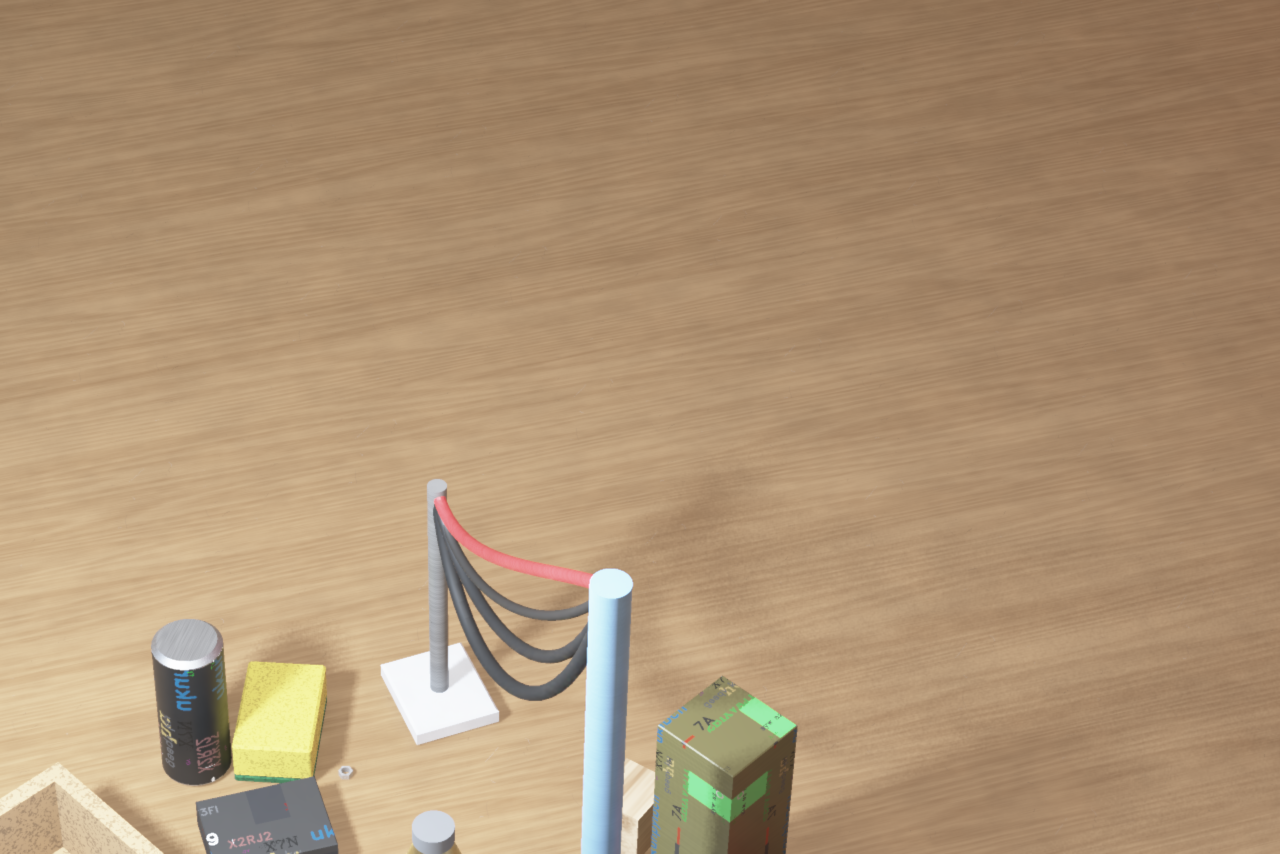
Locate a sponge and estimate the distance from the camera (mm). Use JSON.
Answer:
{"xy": [279, 722], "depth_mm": 2444}

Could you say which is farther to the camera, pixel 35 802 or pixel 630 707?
pixel 630 707

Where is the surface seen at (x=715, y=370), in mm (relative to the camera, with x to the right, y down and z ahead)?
(67, -50, 2836)

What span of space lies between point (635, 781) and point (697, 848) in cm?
12.4

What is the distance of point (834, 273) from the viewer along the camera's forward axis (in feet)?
9.664

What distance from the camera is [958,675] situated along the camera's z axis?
256.1cm

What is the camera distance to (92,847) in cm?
234.9

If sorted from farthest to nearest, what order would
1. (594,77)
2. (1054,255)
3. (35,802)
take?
(594,77), (1054,255), (35,802)

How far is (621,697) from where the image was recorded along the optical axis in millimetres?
2089

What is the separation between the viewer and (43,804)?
7.701ft

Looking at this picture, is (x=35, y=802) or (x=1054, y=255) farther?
(x=1054, y=255)

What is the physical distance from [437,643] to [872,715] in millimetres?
349

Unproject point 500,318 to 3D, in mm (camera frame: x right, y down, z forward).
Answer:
(-125, -97, 2880)

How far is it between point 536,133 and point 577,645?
106.3 centimetres

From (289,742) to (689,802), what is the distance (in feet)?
1.125

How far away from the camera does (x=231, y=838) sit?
2371 millimetres

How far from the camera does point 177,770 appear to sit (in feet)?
7.978

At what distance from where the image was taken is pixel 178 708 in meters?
2.385
